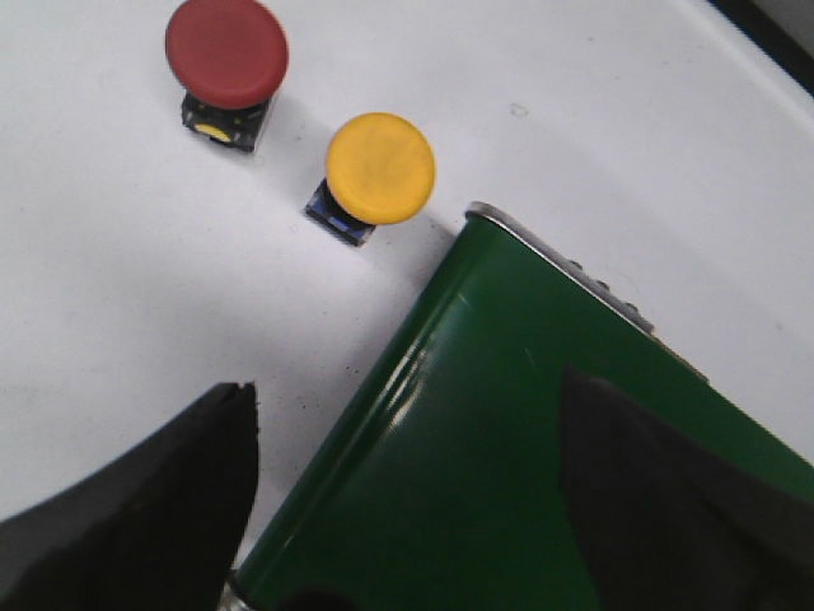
Q1. Test: the yellow button seen at (379, 164) width greater than 6.1 centimeters?
[A] No
[B] Yes
A1. A

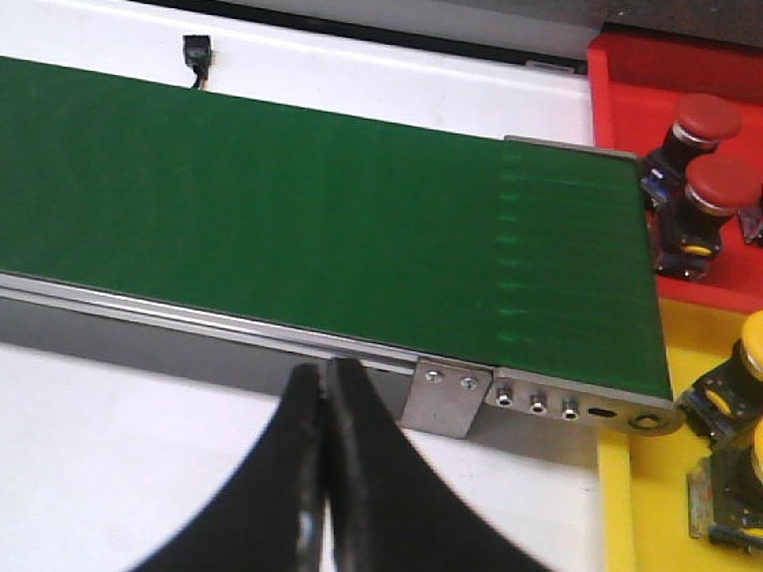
Q2. Test: the red button seen at (710, 117) width greater than 6 centimeters?
[A] Yes
[B] No
A2. B

